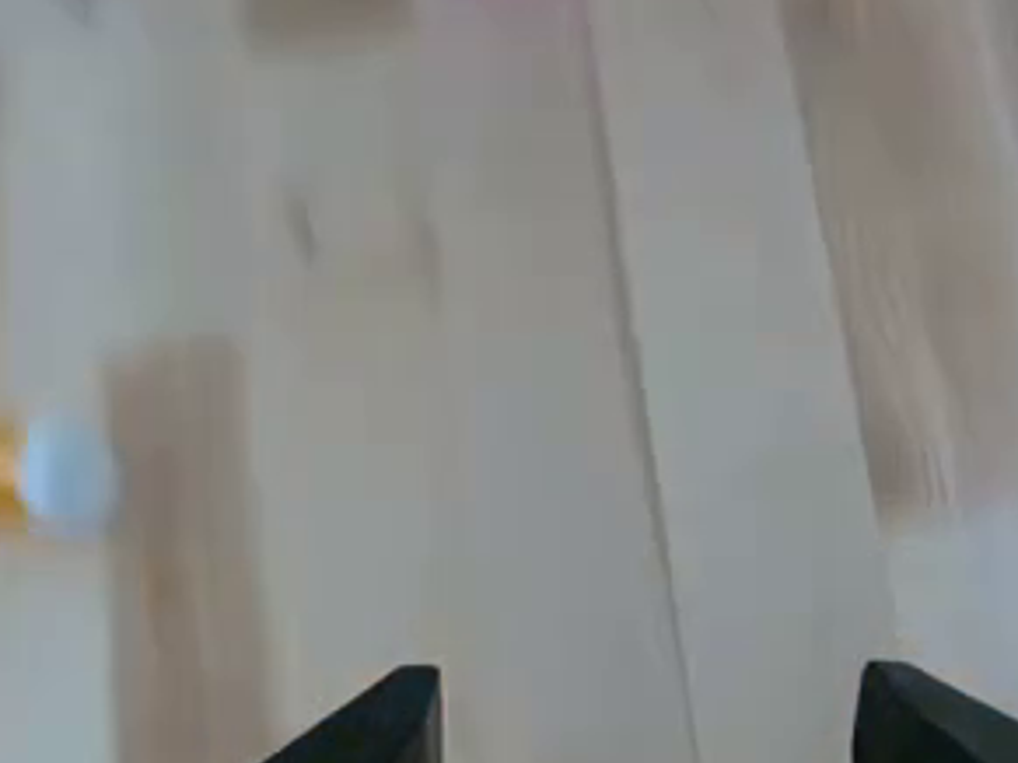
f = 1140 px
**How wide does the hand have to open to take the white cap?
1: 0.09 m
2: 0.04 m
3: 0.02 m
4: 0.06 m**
3

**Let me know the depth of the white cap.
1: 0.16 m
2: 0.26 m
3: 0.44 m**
2

